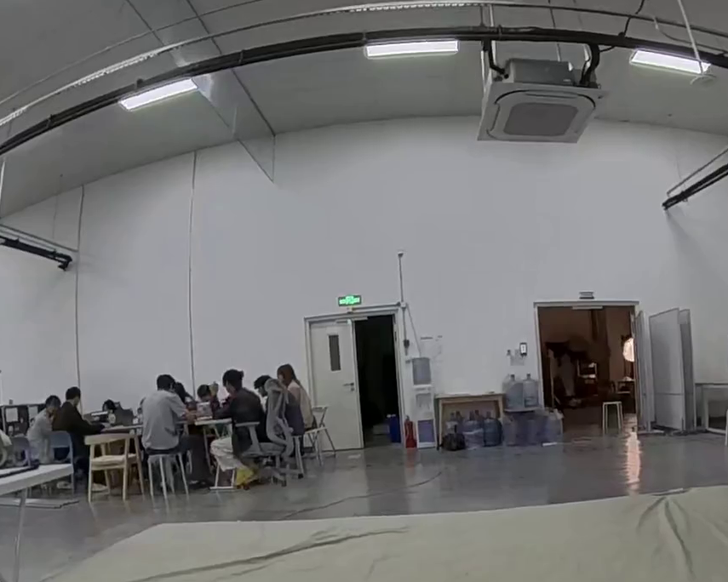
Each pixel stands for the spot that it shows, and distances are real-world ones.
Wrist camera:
Distance from the point at (86, 286) to the point at (368, 253)?
Answer:
17.0 ft
Find the depth of the point at (679, 225).
Answer:
22.8 ft
How far from the camera would you say the point at (156, 576) is?
Answer:
3.1 ft
At what distance from the camera does the point at (579, 205) appear?
Answer:
23.8 ft
For this image, is the point at (668, 94) less than 30 ft away from the camera?
Answer:
yes
Tell me if the point at (86, 286) is beyond 40 ft from the camera.
Answer:
no
How do the point at (368, 253) and the point at (583, 14) compare, which is closer to the camera?
Answer:
the point at (583, 14)
